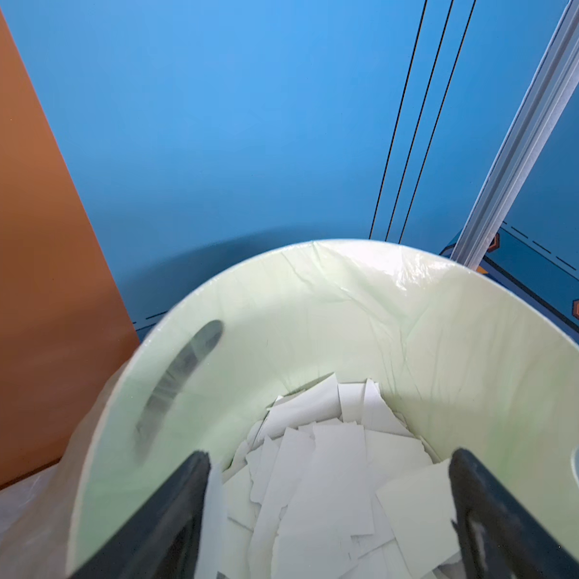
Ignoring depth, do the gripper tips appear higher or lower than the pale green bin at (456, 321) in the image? lower
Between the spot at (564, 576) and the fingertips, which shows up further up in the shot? the fingertips
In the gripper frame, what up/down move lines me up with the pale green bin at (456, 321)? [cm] down 5.4 cm
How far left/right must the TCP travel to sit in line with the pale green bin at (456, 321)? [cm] right 9.9 cm
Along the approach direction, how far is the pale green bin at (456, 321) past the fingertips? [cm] 15.6 cm
